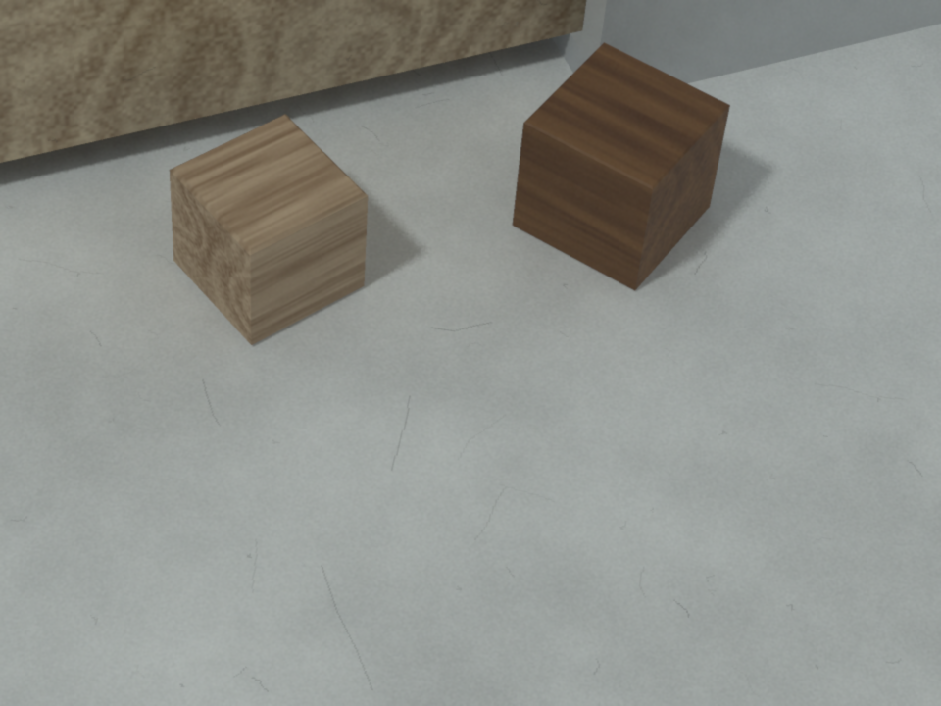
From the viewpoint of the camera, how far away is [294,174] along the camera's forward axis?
0.489m

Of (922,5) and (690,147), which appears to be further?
(922,5)

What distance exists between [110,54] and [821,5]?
171 millimetres

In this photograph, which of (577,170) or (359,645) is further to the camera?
(577,170)

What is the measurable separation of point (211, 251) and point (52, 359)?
40mm

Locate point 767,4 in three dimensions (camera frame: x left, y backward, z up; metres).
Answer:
(-0.070, -0.549, 0.082)

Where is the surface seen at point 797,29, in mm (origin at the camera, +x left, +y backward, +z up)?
(-78, -560, 77)

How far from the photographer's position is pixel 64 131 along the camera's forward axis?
51.5 cm

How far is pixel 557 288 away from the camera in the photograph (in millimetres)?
513

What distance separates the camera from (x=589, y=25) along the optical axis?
54.0 centimetres

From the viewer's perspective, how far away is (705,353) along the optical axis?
504 mm

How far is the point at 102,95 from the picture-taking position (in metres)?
0.512

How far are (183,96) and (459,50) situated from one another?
0.219ft

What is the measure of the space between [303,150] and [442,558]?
94 mm

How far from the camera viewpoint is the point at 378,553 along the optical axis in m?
0.464

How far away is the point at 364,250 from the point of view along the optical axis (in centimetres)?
50.0

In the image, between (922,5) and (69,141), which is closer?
(69,141)
